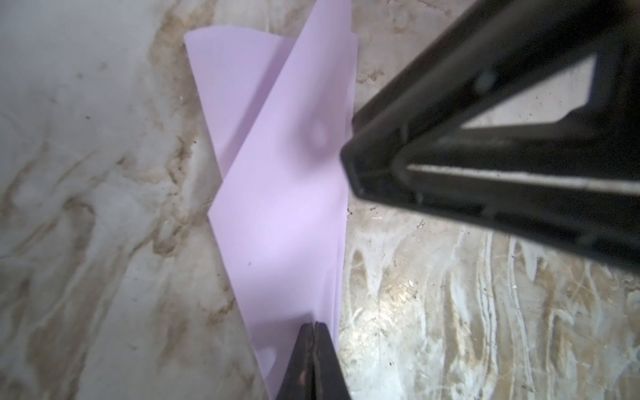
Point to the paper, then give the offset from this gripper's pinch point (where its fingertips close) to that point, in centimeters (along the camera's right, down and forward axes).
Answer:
(283, 214), offset (-1.3, -4.9, 0.7)

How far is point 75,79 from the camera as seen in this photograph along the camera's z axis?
9.2 centimetres

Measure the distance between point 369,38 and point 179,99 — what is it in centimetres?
10.0

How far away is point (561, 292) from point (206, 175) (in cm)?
19.9

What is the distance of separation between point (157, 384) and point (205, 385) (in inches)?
0.69

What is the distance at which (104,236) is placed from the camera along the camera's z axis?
0.088m

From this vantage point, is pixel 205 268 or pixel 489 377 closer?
pixel 205 268

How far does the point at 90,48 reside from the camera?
0.310 ft

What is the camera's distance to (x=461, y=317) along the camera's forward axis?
0.375 feet

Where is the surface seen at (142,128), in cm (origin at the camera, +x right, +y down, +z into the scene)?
(-7.3, -3.3, 9.5)

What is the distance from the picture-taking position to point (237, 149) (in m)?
0.100

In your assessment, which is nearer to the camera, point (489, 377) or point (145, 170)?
point (145, 170)

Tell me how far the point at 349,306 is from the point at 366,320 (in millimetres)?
10

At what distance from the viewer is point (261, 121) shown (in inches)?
4.05

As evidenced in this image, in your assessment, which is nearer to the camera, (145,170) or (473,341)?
(145,170)

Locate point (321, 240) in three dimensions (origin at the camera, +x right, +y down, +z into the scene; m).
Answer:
(0.003, 0.013, 0.104)

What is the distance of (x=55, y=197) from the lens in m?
0.087

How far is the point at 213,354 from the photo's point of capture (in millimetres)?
91
